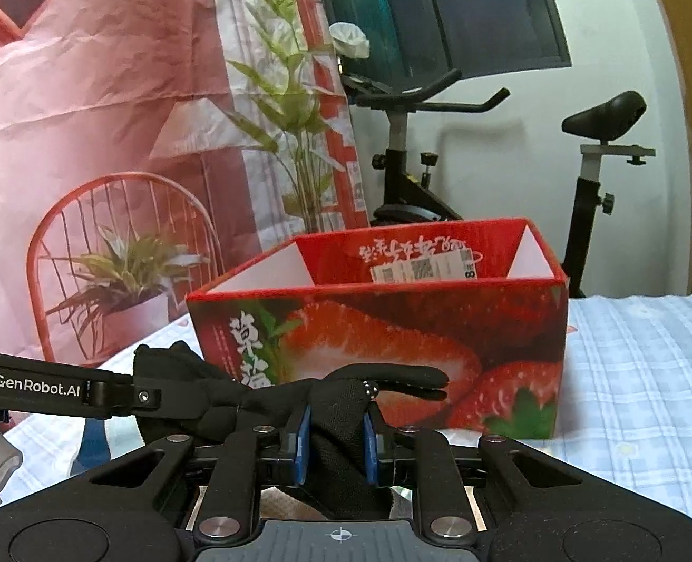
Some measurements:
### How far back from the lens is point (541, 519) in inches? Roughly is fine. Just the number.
2

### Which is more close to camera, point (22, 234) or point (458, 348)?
point (458, 348)

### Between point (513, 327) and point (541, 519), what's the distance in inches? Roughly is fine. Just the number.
8

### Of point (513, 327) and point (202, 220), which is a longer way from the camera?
point (202, 220)

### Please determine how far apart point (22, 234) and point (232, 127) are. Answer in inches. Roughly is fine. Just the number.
20

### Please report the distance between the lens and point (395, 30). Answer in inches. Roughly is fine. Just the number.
59

